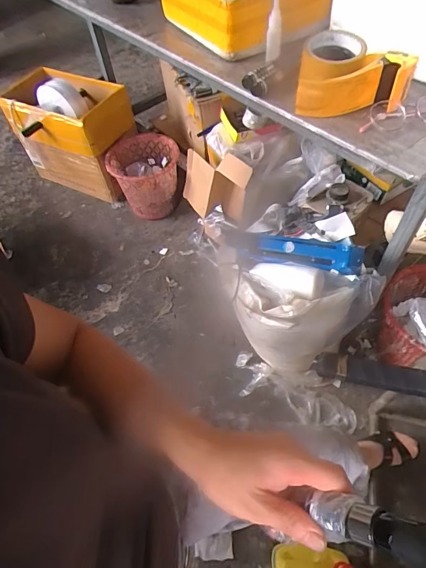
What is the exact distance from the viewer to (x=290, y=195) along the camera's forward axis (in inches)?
49.05

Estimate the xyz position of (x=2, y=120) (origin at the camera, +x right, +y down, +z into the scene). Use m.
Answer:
(-1.166, -0.909, 2.008)

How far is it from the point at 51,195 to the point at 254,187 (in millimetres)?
943

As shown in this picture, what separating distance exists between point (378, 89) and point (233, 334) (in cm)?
81.6

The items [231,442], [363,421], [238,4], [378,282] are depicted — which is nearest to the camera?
[231,442]

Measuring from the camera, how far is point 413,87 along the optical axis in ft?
1.819

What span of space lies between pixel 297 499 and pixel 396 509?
84.4cm

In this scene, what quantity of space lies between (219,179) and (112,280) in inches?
21.26

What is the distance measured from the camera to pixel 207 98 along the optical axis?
1231mm

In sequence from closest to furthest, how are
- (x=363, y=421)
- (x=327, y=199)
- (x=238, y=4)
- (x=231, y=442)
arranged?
1. (x=231, y=442)
2. (x=238, y=4)
3. (x=363, y=421)
4. (x=327, y=199)

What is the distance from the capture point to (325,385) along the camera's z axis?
3.636 feet

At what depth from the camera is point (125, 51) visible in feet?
7.728

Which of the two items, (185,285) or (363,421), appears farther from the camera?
(185,285)

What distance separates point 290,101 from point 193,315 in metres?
0.831

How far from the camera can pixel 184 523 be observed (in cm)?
46.8

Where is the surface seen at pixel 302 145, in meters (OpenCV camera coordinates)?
(0.299, -0.462, 1.203)

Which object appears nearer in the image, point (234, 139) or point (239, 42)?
point (239, 42)

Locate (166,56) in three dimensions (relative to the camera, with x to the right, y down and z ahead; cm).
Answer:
(-9.2, -45.4, 71.6)

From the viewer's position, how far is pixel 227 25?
1.912 feet

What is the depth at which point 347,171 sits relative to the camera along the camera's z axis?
130.8cm

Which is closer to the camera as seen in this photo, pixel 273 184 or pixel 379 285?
pixel 379 285

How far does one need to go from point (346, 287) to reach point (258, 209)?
1.799ft

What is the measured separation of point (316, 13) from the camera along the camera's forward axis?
617mm
